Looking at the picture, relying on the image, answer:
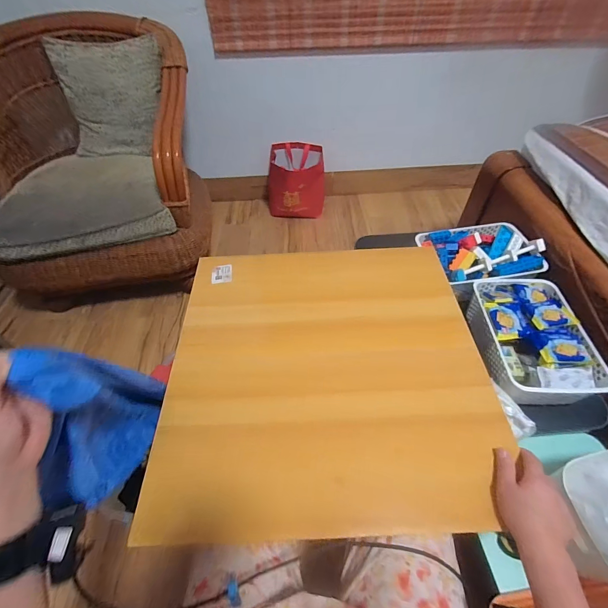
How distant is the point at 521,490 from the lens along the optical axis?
0.46m

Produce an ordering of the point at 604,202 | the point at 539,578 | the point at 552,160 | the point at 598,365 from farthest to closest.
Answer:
the point at 552,160 > the point at 604,202 > the point at 598,365 > the point at 539,578

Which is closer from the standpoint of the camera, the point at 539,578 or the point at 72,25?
the point at 539,578

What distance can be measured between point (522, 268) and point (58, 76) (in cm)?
180.1

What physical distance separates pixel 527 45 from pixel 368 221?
3.284ft

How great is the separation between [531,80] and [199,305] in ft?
7.00

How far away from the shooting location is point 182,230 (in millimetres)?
1165

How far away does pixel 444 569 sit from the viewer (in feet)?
1.51

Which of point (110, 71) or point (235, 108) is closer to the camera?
point (110, 71)

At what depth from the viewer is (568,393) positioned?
2.236 feet

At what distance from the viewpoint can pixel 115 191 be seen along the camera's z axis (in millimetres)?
1152

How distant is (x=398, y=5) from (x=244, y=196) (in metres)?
1.10

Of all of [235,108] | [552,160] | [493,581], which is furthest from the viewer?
[235,108]

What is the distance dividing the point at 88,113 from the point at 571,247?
1740 millimetres

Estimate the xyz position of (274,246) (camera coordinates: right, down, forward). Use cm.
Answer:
(-14.9, -28.9, 162.9)

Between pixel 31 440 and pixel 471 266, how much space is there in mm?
965

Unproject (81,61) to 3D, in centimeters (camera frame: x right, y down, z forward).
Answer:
(-84.7, -92.3, 122.5)

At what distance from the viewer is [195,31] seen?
138.1 cm

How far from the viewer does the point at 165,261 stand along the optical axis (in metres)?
1.14

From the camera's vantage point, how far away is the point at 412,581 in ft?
1.47

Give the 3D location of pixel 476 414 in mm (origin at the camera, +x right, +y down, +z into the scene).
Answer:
(297, 191, 561)

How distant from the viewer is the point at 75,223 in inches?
43.08
